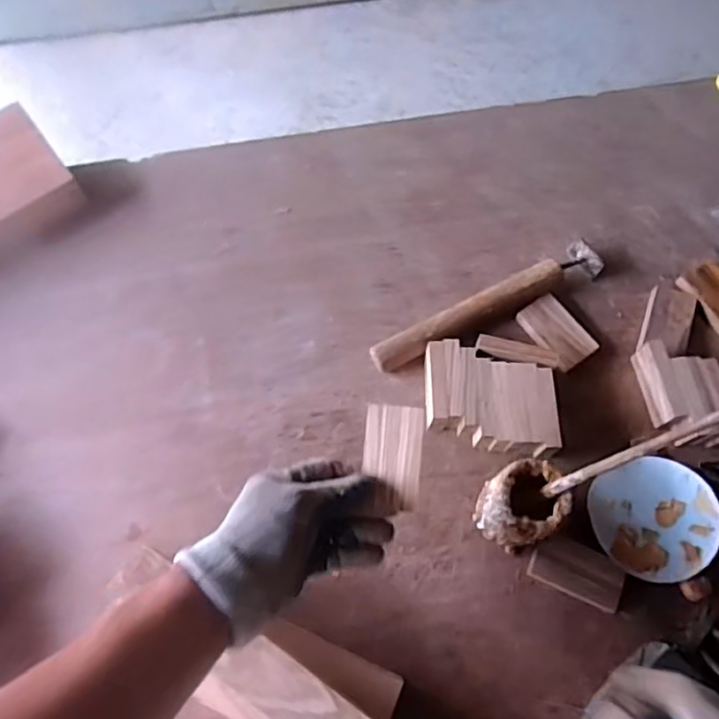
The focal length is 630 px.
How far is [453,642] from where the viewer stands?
0.574 m

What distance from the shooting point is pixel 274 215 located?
2.394 ft

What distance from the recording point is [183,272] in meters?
0.710

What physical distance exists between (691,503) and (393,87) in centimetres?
149.9

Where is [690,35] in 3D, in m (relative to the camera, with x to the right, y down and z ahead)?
(0.885, -0.866, 1.692)

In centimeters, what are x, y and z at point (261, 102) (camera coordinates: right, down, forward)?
(-26.6, -70.1, 172.2)

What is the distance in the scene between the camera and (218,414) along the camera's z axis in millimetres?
653

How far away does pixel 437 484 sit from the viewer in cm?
63.1

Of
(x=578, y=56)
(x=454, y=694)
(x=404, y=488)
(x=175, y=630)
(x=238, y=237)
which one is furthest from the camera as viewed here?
(x=578, y=56)

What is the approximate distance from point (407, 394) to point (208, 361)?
213 millimetres

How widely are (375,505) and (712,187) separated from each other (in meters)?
0.581

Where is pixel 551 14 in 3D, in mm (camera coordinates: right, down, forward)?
(529, -950, 1743)

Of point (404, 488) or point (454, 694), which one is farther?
point (454, 694)

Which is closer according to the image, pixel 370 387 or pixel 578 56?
pixel 370 387

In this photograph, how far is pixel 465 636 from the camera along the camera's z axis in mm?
578

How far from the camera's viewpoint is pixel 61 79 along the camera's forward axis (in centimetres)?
175.4

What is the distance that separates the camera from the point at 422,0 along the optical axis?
1.794 metres

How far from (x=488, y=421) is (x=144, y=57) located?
5.390 feet

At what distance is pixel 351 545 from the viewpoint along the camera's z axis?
1.649 ft

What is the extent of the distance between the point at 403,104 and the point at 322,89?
0.745 ft

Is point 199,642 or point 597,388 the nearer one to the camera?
point 199,642

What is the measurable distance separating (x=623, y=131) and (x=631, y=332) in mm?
263

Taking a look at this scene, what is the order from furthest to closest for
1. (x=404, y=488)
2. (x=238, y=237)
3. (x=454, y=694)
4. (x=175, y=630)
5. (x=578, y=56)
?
(x=578, y=56) → (x=238, y=237) → (x=454, y=694) → (x=404, y=488) → (x=175, y=630)
